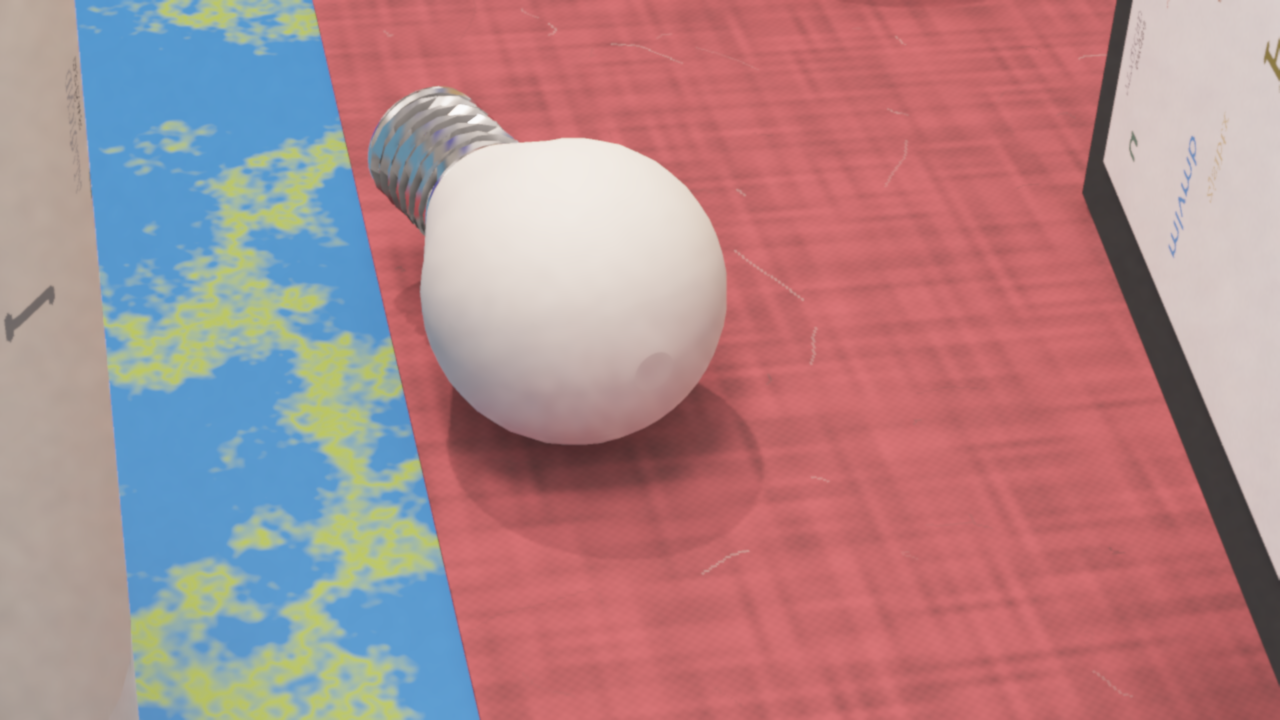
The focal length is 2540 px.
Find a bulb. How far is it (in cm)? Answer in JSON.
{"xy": [552, 270], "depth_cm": 43.2}
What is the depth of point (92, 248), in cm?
31.8
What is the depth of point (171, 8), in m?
0.60
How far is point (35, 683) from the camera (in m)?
0.33
